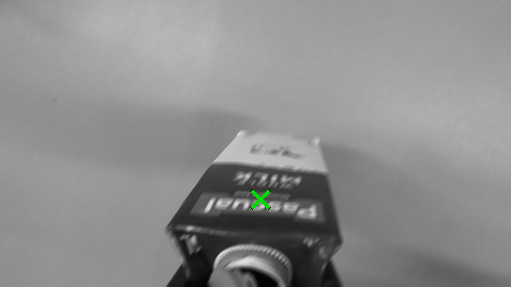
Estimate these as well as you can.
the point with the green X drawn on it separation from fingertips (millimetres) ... 48
